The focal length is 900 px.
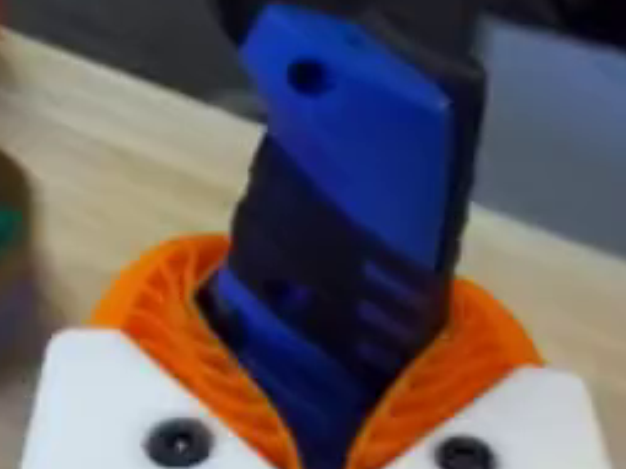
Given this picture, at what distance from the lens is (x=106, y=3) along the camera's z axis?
8.021ft

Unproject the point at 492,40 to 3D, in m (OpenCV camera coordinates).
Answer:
(0.315, -0.343, 1.572)

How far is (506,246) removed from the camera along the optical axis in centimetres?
72.1

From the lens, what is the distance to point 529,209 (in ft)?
5.548

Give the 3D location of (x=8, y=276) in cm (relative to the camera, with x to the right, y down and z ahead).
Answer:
(-17.5, 2.4, 51.7)

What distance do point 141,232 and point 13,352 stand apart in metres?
0.137

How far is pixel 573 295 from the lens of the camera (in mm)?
690

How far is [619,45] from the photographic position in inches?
60.47

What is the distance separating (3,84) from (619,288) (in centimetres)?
53.7

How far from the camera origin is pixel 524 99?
5.220 feet

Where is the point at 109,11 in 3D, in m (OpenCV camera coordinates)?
(-0.557, -0.612, 2.428)

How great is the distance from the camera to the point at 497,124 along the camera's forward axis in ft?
5.343

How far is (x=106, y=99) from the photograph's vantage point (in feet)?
2.529

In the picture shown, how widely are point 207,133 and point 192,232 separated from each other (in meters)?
0.120

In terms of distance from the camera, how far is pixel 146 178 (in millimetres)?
710
